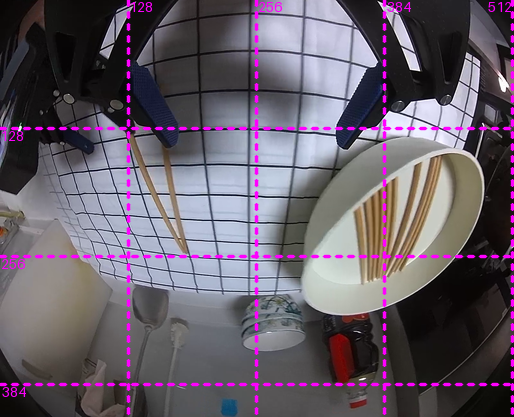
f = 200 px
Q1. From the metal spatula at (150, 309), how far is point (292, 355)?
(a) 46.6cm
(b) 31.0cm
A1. b

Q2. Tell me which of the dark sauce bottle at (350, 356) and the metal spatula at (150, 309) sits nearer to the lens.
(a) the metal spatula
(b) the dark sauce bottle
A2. b

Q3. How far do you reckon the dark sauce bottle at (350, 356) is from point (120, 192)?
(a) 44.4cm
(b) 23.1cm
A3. a

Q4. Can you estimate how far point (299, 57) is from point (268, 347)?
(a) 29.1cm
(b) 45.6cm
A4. b

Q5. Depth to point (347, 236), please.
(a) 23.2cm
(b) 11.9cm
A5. a

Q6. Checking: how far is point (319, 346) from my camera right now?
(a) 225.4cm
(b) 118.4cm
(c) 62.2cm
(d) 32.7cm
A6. d

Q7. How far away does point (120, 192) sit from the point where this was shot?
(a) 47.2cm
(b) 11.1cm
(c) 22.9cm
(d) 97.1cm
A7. c

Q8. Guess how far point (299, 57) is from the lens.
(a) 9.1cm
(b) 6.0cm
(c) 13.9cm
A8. c

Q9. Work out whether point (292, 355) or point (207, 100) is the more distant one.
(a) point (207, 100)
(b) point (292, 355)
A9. b

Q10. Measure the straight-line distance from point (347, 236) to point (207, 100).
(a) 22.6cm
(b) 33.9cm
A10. a

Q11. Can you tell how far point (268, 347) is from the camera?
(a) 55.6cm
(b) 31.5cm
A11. b

